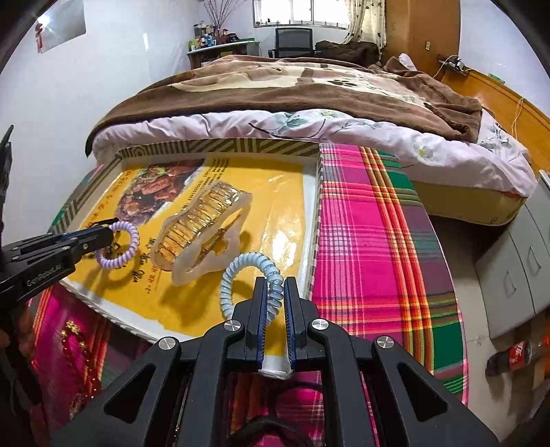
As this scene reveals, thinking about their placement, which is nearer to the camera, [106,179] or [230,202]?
[230,202]

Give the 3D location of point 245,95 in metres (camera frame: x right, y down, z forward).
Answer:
(-0.092, -0.451, 0.600)

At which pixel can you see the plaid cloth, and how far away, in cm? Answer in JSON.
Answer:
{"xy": [371, 248], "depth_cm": 17.6}

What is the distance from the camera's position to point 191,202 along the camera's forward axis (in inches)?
5.95

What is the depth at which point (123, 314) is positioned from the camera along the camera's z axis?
141 millimetres

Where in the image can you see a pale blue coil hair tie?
(235, 269)

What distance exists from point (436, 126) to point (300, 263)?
767 millimetres

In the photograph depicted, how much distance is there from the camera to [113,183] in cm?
26.6

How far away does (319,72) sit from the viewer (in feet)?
2.918

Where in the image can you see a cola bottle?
(516,354)

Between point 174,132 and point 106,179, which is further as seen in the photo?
point 174,132

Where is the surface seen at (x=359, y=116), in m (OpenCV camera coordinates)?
(0.241, -0.322, 0.497)

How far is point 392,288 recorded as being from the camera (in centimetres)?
15.1

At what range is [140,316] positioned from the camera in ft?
0.462

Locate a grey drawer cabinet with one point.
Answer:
(516, 261)

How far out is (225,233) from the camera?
16.6 centimetres

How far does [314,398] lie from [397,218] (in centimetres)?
18.5

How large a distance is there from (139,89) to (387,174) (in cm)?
195.5

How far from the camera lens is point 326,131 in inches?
17.77

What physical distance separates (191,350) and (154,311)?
4.22 inches
